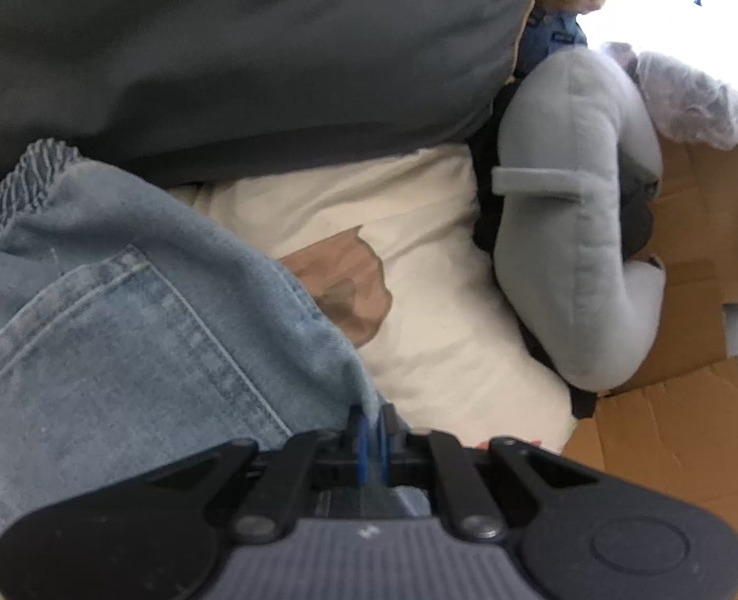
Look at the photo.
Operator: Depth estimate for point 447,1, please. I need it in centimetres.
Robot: 16.3
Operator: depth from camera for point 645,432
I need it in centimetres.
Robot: 37.5
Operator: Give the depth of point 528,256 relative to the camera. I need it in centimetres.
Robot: 22.4
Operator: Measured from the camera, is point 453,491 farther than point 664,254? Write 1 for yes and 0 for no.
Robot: 0
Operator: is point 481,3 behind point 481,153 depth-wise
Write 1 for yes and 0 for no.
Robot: 0
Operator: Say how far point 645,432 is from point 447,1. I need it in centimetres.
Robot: 48.8
